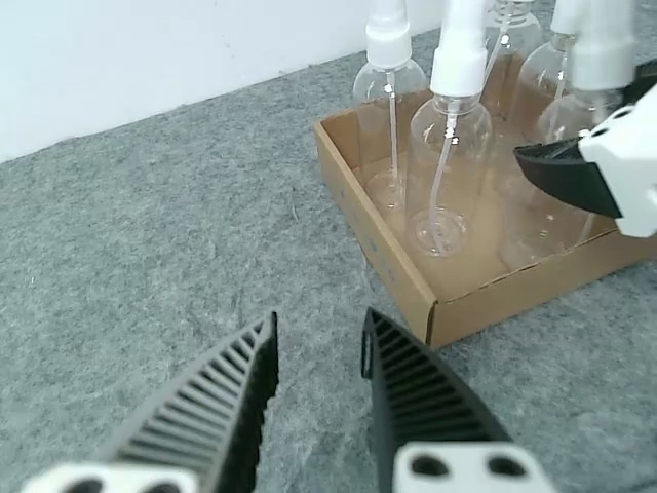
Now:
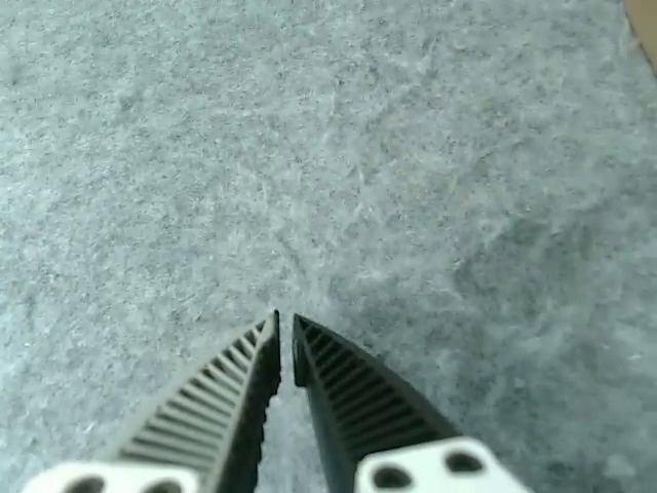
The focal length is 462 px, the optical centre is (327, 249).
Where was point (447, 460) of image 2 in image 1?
on the gripper
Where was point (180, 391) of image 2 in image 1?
on the gripper
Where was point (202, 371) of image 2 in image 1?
on the gripper
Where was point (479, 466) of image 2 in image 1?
on the gripper
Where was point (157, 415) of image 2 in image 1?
on the gripper
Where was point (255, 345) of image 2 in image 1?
on the gripper
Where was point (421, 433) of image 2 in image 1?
on the gripper
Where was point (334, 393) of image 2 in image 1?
on the gripper
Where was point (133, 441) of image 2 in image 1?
on the gripper
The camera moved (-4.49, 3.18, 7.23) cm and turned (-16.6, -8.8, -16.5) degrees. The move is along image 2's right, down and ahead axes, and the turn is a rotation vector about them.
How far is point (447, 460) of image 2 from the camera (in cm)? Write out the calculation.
In image 1: it moves with the camera, so can't triangulate
Depth by eye ~ 7.6 cm
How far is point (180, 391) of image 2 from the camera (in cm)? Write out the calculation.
In image 1: it moves with the camera, so can't triangulate
Depth by eye ~ 10.0 cm
